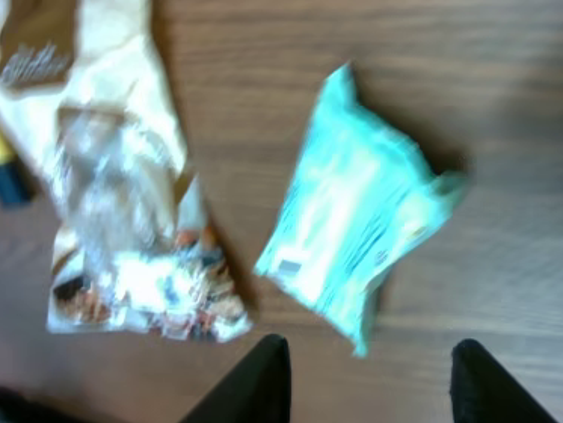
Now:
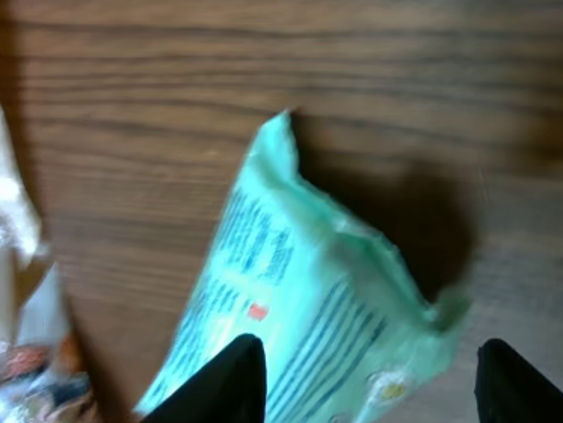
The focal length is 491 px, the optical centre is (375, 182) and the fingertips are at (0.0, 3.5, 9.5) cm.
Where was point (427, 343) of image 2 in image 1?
[433, 202]
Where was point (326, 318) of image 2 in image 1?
[370, 189]
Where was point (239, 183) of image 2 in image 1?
[315, 114]
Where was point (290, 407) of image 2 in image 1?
[354, 252]
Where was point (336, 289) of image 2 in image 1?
[376, 170]
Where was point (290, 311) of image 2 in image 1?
[350, 193]
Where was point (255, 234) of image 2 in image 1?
[327, 146]
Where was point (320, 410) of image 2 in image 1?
[370, 250]
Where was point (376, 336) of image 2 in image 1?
[401, 200]
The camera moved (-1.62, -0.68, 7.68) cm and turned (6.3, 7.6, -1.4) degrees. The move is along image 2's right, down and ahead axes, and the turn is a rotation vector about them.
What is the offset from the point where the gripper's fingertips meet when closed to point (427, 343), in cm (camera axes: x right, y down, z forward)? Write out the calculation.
Same point in image 1: (433, 202)
Lens distortion: small
With the camera's turn undone = (433, 202) rotated by (-6.3, -7.6, 1.4) degrees = (367, 257)
Shift in y = 257 − 343 = -86 px
Pixels from centre = 257 − 182 = 75 px
Depth = (focal length × move down − pixels from centre × move ahead) / shift = (491 × (-0.68) − 75 × 7.68) / (-86) = (-333.88 − 576) / (-86) = -909.88 / (-86) = 10.6 cm
Right of the camera = (x − centre x) × depth / focal length = (427 − 375) × 10.6 / 491 = 1.1 cm
Down from the camera = (y − centre y) × depth / focal length = (343 − 182) × 10.6 / 491 = 3.5 cm
Offset = (right, down, depth) − fingertips = (1.1, 3.5, 10.6) − (0.0, 3.5, 9.5) = (1.1, 0.0, 1.1) cm
Between the fingers? maybe
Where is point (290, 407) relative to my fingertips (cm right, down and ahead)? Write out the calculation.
Same point in image 1: (354, 252)
Lens distortion: small
With the camera's turn undone = (354, 252) rotated by (-6.3, -7.6, 1.4) degrees = (284, 308)
Shift in y = 308 − 407 = -99 px
Pixels from centre = 308 − 182 = 126 px
Depth = (focal length × move down − pixels from centre × move ahead) / shift = (491 × (-0.68) − 126 × 7.68) / (-99) = (-333.88 − 967.68) / (-99) = -1301.56 / (-99) = 13.1 cm
Right of the camera = (x − centre x) × depth / focal length = (290 − 375) × 13.1 / 491 = -2.3 cm
Down from the camera = (y − centre y) × depth / focal length = (407 − 182) × 13.1 / 491 = 6.0 cm
Offset = (right, down, depth) − fingertips = (-2.3, 6.0, 13.1) − (0.0, 3.5, 9.5) = (-2.3, 2.5, 3.6) cm
Between the fingers? no
